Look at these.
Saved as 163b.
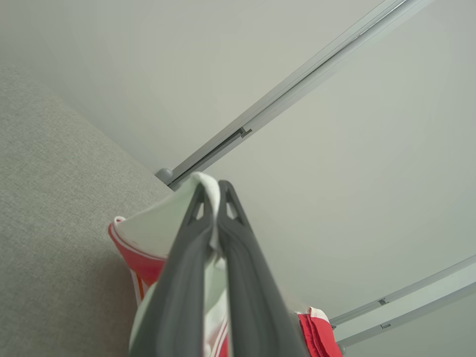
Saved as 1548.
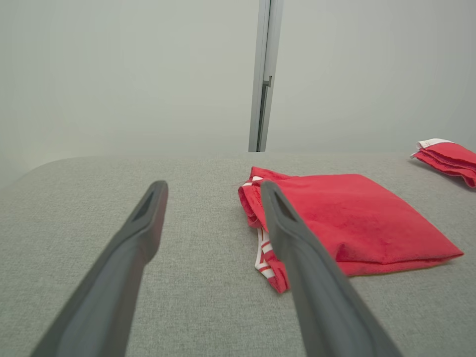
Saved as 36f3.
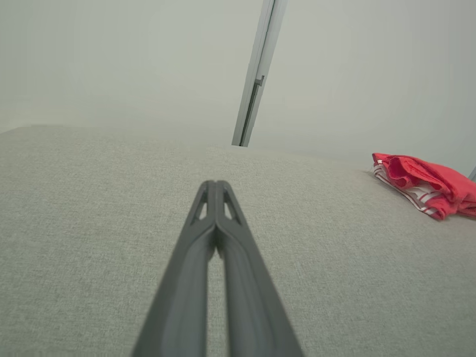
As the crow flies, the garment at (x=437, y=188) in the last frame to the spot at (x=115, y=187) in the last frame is 535 millimeters.
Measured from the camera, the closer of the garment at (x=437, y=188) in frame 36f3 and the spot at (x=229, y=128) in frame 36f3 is the garment at (x=437, y=188) in frame 36f3.
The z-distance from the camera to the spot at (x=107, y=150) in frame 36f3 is 413 millimeters.
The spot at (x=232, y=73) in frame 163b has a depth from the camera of 610 millimeters.
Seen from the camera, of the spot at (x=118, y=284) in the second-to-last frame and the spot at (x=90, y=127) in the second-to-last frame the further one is the spot at (x=90, y=127) in the second-to-last frame.
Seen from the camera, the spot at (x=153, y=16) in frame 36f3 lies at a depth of 681 millimeters.
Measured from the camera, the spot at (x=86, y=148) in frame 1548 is 829 millimeters away.
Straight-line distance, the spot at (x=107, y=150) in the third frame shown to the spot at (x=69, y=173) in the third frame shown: 93 millimeters.
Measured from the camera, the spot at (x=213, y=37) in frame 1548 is 719 millimeters away.
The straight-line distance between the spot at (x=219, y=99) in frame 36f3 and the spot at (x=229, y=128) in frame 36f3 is 113 millimeters.
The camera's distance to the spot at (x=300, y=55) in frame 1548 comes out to 778 millimeters.
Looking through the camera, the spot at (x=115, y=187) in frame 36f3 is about 324 millimeters away.
